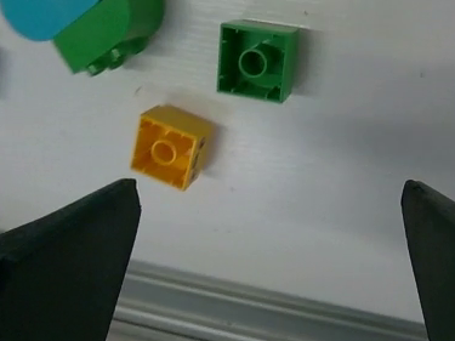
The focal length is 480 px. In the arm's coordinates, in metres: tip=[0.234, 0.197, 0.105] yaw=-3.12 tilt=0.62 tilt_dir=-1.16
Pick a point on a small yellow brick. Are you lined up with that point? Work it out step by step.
Small yellow brick: pixel (172, 136)
Going straight down, the gripper lands at: (325, 117)
Error right in the picture ≈ -0.072 m
Error up in the picture ≈ -0.009 m
Picture right, in the arm's axes = (cos(yaw), sin(yaw)) = (cos(-3.12), sin(-3.12)) = (-1.000, -0.022)
Picture up, in the arm's axes = (-sin(yaw), cos(yaw)) = (0.022, -1.000)
Move = error right × picture right + error up × picture up = -0.072 × (-1.000, -0.022) + (-0.009) × (0.022, -1.000) = (0.072, 0.011) m
Goal = tip + move = (0.234, 0.197) + (0.072, 0.011) = (0.306, 0.208) m
Length of the move = √(0.072² + 0.011²) = 0.073 m
Lined up (within 0.02 m)? 0.073 ≥ 0.02, so no
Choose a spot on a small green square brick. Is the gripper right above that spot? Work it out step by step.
Small green square brick: pixel (256, 68)
Going straight down, the gripper lands at: (325, 117)
Error right in the picture ≈ -0.028 m
Error up in the picture ≈ 0.026 m
Picture right, in the arm's axes = (cos(yaw), sin(yaw)) = (cos(-3.12), sin(-3.12)) = (-1.000, -0.022)
Picture up, in the arm's axes = (-sin(yaw), cos(yaw)) = (0.022, -1.000)
Move = error right × picture right + error up × picture up = -0.028 × (-1.000, -0.022) + 0.026 × (0.022, -1.000) = (0.029, -0.025) m
Goal = tip + move = (0.234, 0.197) + (0.029, -0.025) = (0.263, 0.172) m
Length of the move = √(0.029² + (-0.025)²) = 0.038 m
Lined up (within 0.02 m)? 0.038 ≥ 0.02, so no
